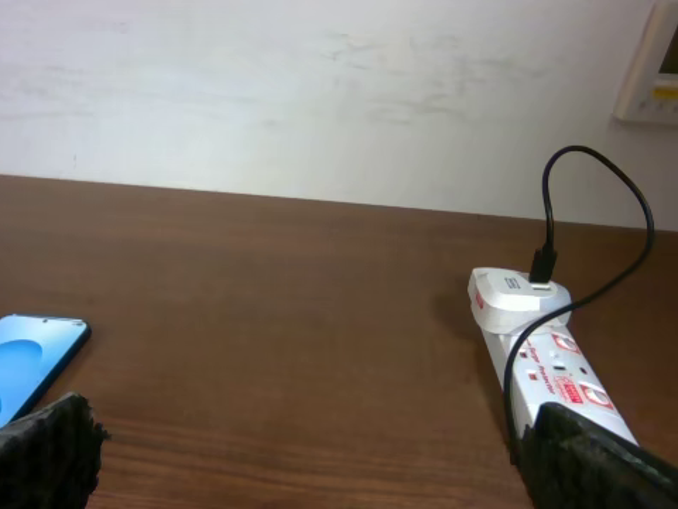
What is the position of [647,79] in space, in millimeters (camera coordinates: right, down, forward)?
(358, -203, 546)

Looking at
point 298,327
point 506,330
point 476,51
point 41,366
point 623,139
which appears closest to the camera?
point 41,366

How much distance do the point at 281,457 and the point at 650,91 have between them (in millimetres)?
578

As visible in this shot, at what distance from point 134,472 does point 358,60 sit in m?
0.48

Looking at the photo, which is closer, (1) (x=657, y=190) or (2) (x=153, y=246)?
(2) (x=153, y=246)

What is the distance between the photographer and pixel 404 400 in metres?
0.33

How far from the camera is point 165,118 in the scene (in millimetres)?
579

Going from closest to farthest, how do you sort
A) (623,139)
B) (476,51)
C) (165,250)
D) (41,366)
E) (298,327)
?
(41,366) < (298,327) < (165,250) < (476,51) < (623,139)

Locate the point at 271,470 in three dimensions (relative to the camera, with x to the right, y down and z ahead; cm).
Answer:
(-4.0, 12.8, 26.9)

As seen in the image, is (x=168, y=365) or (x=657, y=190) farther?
(x=657, y=190)

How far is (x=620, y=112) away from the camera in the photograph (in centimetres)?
56.7

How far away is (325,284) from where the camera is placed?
448mm

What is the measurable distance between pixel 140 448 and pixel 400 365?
192 millimetres

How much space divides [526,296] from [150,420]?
28.1cm

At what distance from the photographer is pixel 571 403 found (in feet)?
0.99

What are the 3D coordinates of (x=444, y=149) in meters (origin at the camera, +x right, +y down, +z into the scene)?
(0.134, -0.135, 0.595)

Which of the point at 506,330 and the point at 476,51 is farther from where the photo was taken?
the point at 476,51

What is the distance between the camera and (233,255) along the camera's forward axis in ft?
1.58

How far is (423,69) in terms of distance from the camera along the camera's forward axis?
0.55m

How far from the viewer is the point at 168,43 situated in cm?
53.5

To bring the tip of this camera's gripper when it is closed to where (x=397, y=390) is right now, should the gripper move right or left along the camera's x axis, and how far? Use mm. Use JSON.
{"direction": "right", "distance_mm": 47}

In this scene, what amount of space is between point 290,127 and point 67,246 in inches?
11.64

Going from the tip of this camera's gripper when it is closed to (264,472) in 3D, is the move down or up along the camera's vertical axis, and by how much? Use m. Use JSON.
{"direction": "down", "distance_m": 0.094}

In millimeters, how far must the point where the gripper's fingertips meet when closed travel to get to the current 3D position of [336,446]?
213

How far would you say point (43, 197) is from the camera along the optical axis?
1.857ft

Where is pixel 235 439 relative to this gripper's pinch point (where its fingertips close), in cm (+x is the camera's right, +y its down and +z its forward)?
(-6.0, 8.1, 19.0)

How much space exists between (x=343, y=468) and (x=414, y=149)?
425 millimetres
